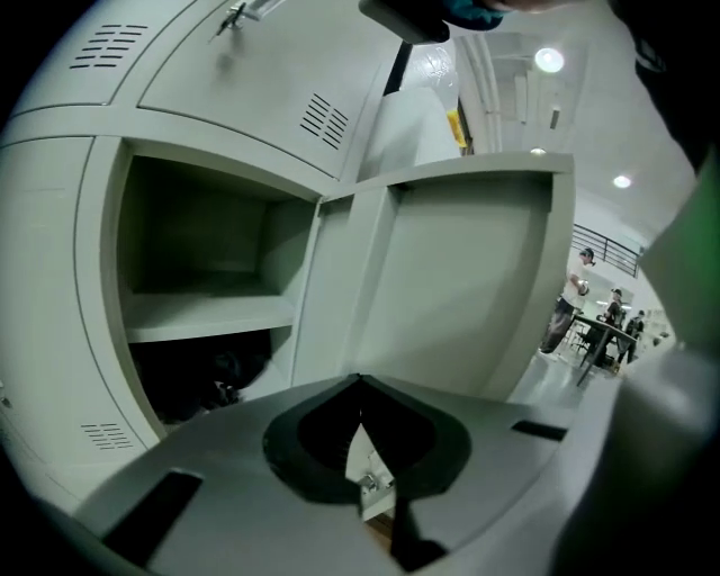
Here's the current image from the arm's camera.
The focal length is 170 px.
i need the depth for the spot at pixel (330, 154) ~7.9 in.
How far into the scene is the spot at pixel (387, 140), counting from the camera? ~11.9 in.
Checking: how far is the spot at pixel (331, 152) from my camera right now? ~7.9 in.
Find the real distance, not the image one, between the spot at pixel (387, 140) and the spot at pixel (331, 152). ~7.8 in.
